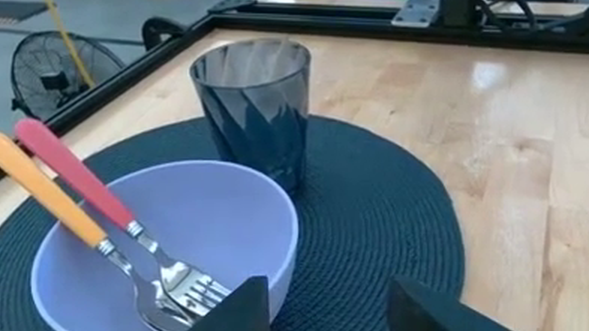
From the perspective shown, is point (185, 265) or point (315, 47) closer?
point (185, 265)

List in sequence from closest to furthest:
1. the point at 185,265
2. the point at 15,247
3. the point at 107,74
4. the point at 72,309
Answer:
the point at 72,309 → the point at 185,265 → the point at 15,247 → the point at 107,74

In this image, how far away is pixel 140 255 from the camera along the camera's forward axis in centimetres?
28.9

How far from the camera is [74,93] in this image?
67.63 inches

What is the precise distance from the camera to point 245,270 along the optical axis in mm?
305

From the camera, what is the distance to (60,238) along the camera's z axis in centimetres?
27.0

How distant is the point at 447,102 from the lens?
50.9 centimetres

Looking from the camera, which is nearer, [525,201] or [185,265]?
[185,265]

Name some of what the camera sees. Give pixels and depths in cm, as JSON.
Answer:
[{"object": "red handle", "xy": [81, 181], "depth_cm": 29.3}, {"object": "bowl", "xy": [224, 217], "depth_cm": 31.7}, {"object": "orange handle", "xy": [44, 187], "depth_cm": 27.6}]

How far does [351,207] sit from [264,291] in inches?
11.42

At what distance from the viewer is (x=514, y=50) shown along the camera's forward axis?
1.953 feet

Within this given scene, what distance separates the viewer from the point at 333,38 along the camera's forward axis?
682mm

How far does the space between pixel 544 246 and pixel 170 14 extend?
3.669m

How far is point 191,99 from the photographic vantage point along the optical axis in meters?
0.566

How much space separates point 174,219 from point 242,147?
0.243 ft

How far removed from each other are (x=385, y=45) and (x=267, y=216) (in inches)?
16.49

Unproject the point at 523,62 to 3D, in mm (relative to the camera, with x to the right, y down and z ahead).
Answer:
(261, -117, 571)

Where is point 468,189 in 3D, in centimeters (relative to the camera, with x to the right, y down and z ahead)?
(13.8, 2.0, 39.1)
